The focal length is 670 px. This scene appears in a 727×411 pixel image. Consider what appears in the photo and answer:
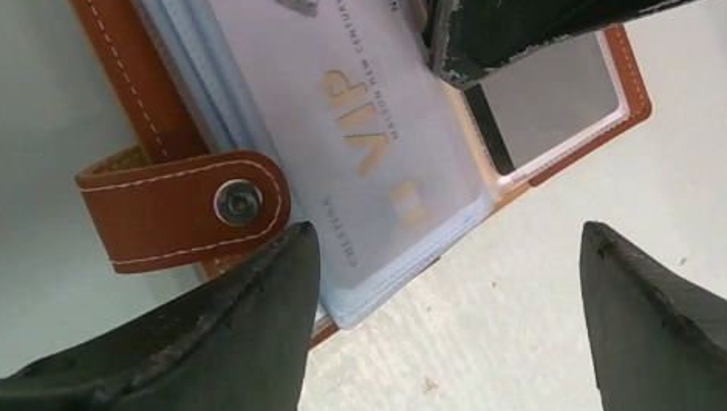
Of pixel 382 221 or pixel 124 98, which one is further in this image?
pixel 382 221

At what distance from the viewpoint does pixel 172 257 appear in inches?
5.93

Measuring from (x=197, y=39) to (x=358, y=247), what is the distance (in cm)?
6.3

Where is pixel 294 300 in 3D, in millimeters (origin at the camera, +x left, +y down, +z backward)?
(12, 18, -130)

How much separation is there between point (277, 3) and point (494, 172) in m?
0.08

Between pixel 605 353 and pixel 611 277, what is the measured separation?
1.6 centimetres

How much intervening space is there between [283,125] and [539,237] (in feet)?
0.32

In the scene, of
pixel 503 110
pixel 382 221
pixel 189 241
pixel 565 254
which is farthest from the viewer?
pixel 565 254

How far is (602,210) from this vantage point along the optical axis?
22.7cm

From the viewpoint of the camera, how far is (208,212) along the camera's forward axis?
0.15 m

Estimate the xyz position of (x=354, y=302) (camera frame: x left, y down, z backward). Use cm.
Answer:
(0.2, 2.4, -17.3)

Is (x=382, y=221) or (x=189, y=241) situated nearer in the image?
(x=189, y=241)

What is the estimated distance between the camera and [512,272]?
212mm

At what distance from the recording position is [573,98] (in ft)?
0.68

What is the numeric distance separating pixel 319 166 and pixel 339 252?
0.02 meters

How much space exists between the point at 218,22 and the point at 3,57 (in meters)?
0.04

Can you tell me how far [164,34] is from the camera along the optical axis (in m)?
0.15

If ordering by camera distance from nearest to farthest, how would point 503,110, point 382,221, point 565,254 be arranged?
point 382,221
point 503,110
point 565,254

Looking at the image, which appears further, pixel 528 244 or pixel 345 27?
pixel 528 244

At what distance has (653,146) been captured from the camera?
0.776 ft

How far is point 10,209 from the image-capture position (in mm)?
152

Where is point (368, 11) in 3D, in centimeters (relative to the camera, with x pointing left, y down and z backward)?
(-0.2, -5.0, -17.1)

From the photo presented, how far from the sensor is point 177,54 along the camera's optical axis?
152 mm
